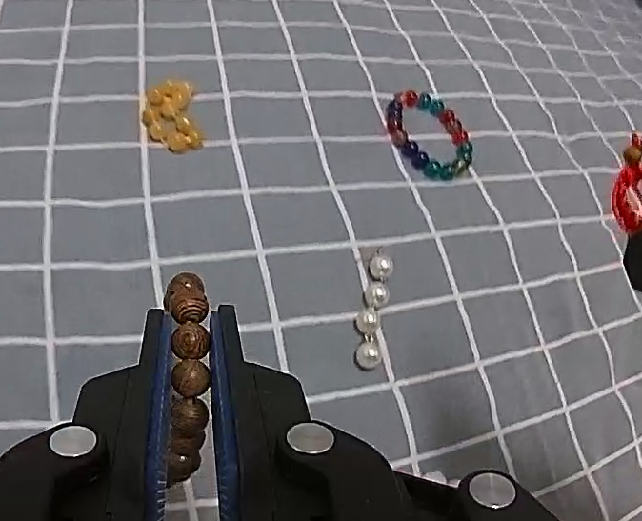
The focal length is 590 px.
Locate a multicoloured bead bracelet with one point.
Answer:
(429, 134)

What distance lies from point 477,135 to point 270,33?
158mm

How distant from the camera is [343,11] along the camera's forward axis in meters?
0.422

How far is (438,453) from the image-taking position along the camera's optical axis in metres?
0.258

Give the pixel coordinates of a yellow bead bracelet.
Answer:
(173, 129)

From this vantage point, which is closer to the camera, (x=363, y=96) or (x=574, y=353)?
(x=574, y=353)

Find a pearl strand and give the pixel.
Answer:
(371,322)

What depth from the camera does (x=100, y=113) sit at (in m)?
0.300

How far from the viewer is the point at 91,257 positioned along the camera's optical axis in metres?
0.254

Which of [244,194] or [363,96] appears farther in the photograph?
[363,96]

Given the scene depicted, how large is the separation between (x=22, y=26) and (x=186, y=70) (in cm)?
11.7

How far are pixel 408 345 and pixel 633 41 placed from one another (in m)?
0.497

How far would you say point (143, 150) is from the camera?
0.968 feet

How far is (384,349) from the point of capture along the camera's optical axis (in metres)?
0.277

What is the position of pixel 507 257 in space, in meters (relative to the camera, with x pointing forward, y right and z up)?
(0.329, 0.108, 0.000)

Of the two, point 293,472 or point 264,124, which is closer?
point 293,472

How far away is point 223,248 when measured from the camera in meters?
0.277

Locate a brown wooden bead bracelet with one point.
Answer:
(189,361)

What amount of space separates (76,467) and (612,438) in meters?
0.308

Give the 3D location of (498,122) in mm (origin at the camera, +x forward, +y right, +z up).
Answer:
(395, 129, 93)

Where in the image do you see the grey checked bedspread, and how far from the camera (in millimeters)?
(21,23), 324 millimeters

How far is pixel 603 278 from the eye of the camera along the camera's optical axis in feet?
1.142
